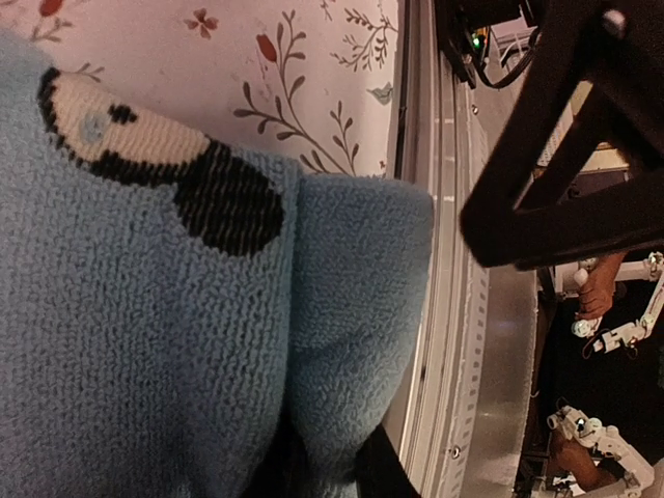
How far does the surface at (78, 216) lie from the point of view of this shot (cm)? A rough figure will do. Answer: 5 cm.
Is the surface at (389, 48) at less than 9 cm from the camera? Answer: No.
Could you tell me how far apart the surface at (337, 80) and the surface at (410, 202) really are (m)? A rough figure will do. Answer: 0.08 m.
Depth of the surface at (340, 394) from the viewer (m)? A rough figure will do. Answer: 0.07 m.
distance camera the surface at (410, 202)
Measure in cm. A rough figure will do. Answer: 8 cm.
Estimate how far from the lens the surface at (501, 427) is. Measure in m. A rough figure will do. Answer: 0.34 m.
